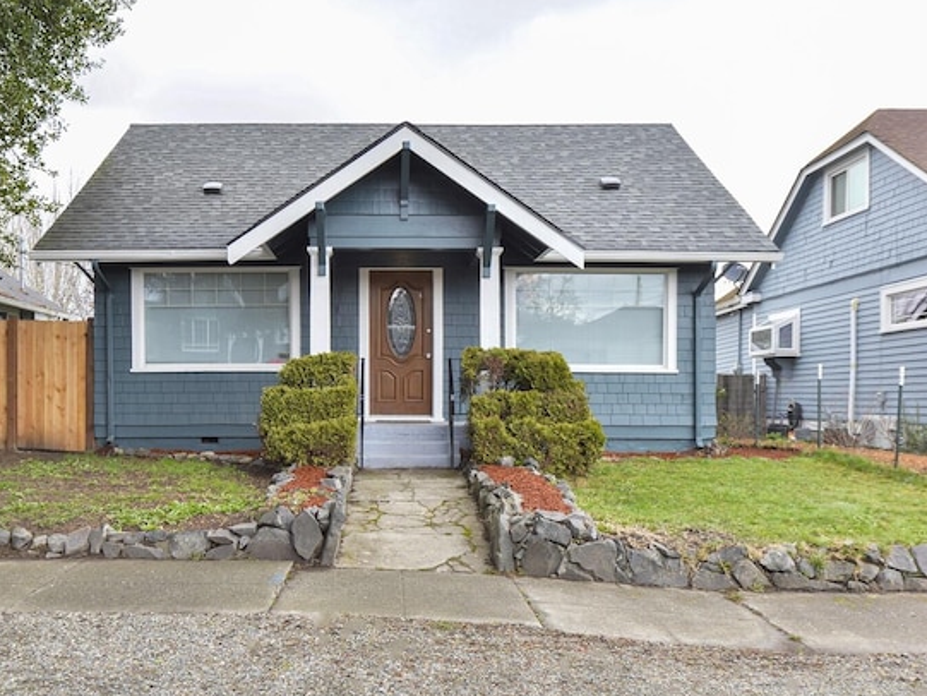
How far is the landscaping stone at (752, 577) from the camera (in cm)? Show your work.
Opposite edges: (738, 561), (762, 591)
True size: about 25.8 cm
Apparent size = sqrt((762 - 738)^2 + (591 - 561)^2) = 38 px
Focal length: about 700 px
Depth = focal length * true size / apparent size = 700 * 25.8 / 38 = 475.3 cm
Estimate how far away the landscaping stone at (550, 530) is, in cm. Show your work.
Opposite edges: (534, 524), (571, 538)
True size: about 27.5 cm
Apparent size = sqrt((571 - 534)^2 + (538 - 524)^2) = 40 px
Depth = focal length * true size / apparent size = 700 * 27.5 / 40 = 481.2 cm
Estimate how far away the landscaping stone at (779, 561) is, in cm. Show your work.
Opposite edges: (758, 560), (794, 560)
True size: about 24.0 cm
Apparent size = 794 - 758 = 36 px
Depth = focal length * true size / apparent size = 700 * 24.0 / 36 = 466.7 cm
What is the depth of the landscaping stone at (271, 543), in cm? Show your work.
Opposite edges: (245, 550), (294, 552)
True size: about 35.5 cm
Apparent size = sqrt((294 - 245)^2 + (552 - 550)^2) = 49 px
Depth = focal length * true size / apparent size = 700 * 35.5 / 49 = 507.1 cm
